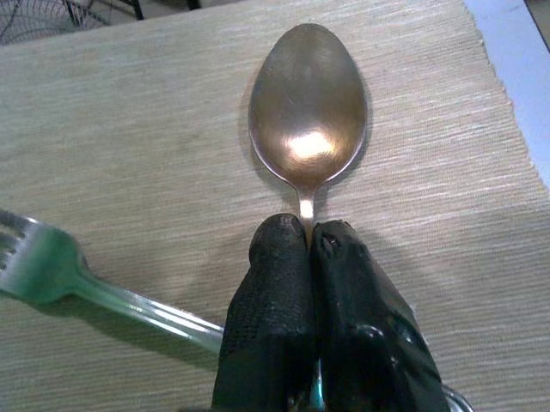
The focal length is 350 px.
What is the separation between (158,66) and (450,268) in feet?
0.41

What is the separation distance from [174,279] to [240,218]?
0.088ft

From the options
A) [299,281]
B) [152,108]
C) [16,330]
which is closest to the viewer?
[299,281]

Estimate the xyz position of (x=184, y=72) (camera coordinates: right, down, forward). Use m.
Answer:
(-0.035, -0.051, 0.131)

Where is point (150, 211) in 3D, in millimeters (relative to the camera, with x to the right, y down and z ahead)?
(-41, 1, 113)

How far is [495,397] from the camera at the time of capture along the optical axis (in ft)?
0.28

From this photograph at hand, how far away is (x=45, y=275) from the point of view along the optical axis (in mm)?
100

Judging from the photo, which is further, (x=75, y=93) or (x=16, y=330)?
(x=75, y=93)

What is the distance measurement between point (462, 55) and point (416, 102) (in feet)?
0.08

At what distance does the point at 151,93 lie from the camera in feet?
0.42

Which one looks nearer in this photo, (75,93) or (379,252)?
(379,252)

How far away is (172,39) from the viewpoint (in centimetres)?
13.8

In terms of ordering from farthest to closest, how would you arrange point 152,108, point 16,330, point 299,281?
point 152,108 → point 16,330 → point 299,281

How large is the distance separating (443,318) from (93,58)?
0.511 feet

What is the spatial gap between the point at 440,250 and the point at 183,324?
74 millimetres

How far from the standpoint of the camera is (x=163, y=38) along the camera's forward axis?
0.14m

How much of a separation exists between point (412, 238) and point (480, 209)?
0.02 meters

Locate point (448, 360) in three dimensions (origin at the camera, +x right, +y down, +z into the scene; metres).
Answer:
(0.044, 0.039, 0.090)

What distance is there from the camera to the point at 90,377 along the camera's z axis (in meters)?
0.10

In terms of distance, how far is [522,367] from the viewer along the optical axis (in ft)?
0.28

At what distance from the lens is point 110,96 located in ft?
0.43

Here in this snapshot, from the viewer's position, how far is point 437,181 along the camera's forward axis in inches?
4.25
